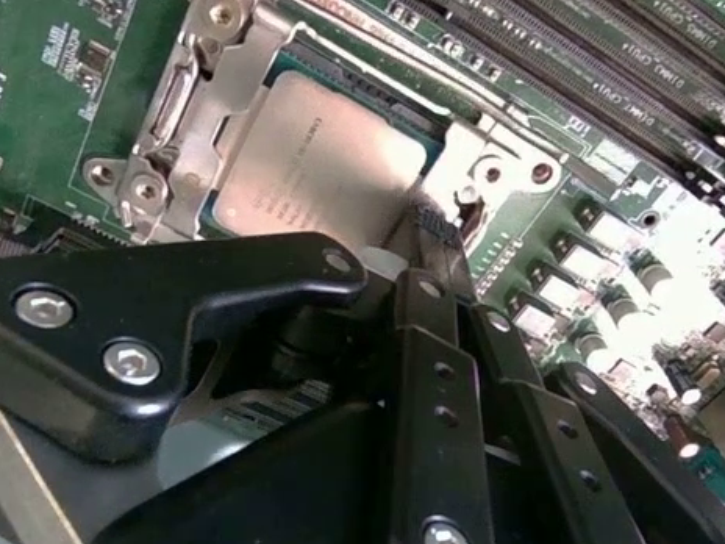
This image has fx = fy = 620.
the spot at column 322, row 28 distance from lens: 13.5 cm
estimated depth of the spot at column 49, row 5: 13.8 cm
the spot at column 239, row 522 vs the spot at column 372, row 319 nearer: the spot at column 239, row 522
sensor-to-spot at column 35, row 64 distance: 14.4 cm
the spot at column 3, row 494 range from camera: 7.0 cm
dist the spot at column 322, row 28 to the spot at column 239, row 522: 10.7 cm
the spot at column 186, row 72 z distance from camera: 13.7 cm
